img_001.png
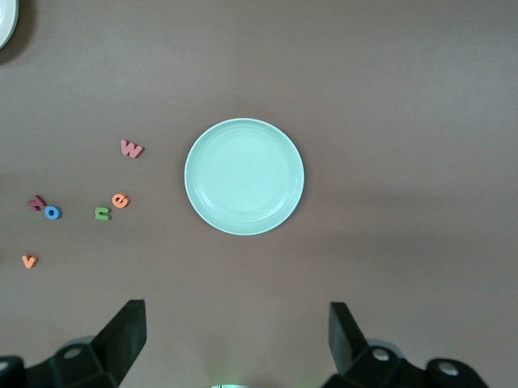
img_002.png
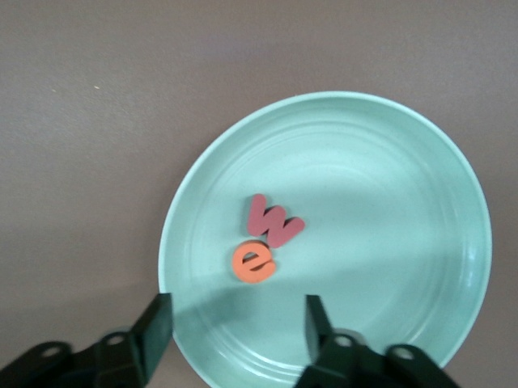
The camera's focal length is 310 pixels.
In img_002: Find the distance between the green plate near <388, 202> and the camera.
In camera coordinates, the green plate near <388, 202> has a depth of 20.0 cm.
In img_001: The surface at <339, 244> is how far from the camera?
Looking through the camera, the surface at <339, 244> is about 57.2 cm away.
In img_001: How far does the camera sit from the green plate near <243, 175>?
The green plate near <243, 175> has a depth from the camera of 53.9 cm.
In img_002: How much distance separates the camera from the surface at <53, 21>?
By my estimate, the surface at <53, 21> is 17.5 cm from the camera.
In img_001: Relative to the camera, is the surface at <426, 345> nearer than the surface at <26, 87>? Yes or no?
No.
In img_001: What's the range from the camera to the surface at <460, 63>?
In camera coordinates, the surface at <460, 63> has a depth of 49.6 cm.
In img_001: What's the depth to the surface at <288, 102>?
From the lens, the surface at <288, 102> is about 51.4 cm away.
